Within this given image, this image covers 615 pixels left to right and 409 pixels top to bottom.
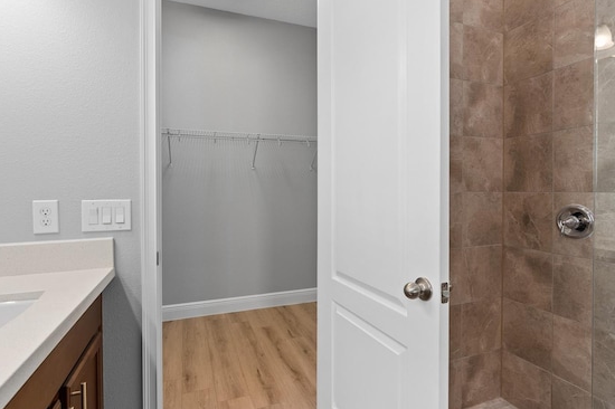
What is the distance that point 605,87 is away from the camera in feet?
3.78

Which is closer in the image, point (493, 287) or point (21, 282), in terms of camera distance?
point (21, 282)

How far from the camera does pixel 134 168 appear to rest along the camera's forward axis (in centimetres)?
135

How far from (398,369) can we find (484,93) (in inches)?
56.0

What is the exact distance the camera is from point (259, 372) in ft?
7.25

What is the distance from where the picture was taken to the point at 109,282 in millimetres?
1280

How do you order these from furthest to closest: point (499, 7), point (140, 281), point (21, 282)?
1. point (499, 7)
2. point (140, 281)
3. point (21, 282)

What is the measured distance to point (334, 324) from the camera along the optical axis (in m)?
1.48

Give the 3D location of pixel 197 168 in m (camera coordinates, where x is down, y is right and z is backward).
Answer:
(-0.32, -0.96, -3.03)

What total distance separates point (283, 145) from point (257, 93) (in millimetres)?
540

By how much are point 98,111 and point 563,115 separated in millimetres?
1941

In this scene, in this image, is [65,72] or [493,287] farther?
[493,287]

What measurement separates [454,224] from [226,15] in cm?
265

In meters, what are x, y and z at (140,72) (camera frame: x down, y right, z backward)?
(-0.51, -0.64, -1.33)

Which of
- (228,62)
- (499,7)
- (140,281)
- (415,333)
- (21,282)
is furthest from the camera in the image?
(228,62)

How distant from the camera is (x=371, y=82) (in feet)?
3.78

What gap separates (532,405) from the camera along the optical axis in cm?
172

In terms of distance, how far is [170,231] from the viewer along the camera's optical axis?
116 inches

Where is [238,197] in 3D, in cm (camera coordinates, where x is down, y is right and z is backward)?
(-7, -63, -319)

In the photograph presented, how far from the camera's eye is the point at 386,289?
111 centimetres

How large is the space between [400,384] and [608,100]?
1156 millimetres

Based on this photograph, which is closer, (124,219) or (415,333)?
(415,333)

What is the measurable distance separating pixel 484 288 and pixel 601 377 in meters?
0.60
